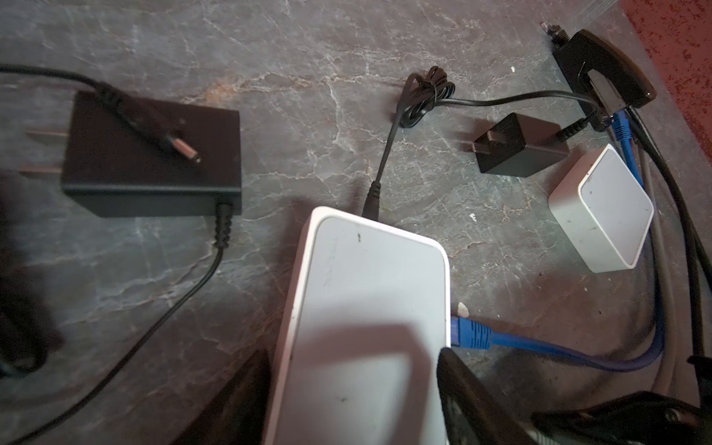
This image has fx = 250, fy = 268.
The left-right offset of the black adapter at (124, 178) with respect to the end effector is 2.8 inches left.
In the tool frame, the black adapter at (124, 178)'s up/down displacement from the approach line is 2.5 inches up.
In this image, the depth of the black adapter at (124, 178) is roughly 3.1 inches.
